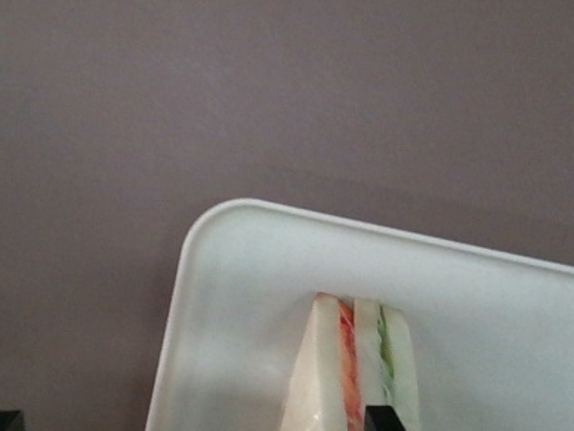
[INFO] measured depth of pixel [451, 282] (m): 0.283
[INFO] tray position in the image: [509, 332]
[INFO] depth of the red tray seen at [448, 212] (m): not found
